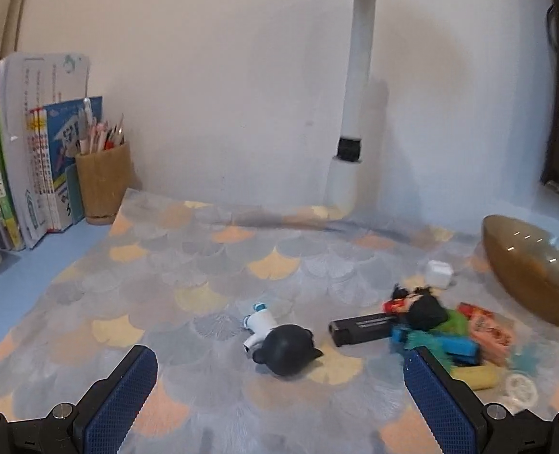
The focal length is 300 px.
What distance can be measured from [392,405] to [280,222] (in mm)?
268

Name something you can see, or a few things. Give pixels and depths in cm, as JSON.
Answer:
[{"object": "pen cup", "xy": [104, 180], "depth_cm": 39.3}, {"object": "patterned cloth", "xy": [195, 279], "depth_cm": 30.4}]

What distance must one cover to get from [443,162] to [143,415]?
1.729 ft

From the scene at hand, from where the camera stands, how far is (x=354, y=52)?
32.0cm

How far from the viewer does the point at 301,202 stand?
1.599 feet

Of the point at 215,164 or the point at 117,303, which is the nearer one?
the point at 117,303

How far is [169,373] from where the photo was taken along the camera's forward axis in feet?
0.628

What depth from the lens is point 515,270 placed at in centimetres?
26.0

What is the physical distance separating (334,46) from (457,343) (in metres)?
0.422

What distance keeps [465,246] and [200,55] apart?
0.520 m

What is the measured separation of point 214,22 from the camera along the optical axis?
380mm

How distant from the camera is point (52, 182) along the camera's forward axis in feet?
1.137

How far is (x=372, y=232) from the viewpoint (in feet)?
1.297

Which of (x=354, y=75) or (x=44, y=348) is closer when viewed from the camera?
(x=44, y=348)

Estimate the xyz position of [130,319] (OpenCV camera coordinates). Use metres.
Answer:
(-0.138, 0.082, 0.238)

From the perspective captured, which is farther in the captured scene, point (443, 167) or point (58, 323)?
point (443, 167)

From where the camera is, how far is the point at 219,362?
207 mm

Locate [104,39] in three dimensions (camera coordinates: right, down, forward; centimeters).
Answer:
(-31.0, -35.3, 38.6)
